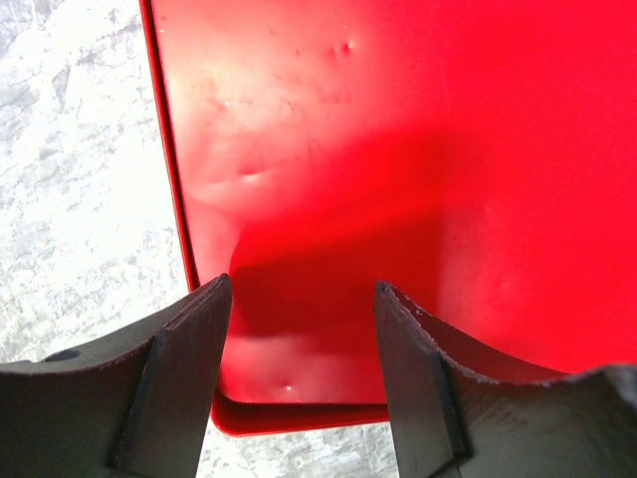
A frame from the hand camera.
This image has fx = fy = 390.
Q: What's the camera's distance to the spot at (x=333, y=461)?
A) 0.24 m
B) 0.35 m
A: A
Q: The spot at (x=61, y=35) to the red lid at (x=398, y=150), how far?
A) 0.18 m
B) 0.26 m
A: A
Q: Checking: how far is the red lid at (x=398, y=150) from my camera right now?
A) 0.16 m
B) 0.10 m
C) 0.27 m
A: A
Q: how far away is the spot at (x=61, y=35) from the camera in this shot
A) 0.20 m
B) 0.30 m
C) 0.45 m
A: A
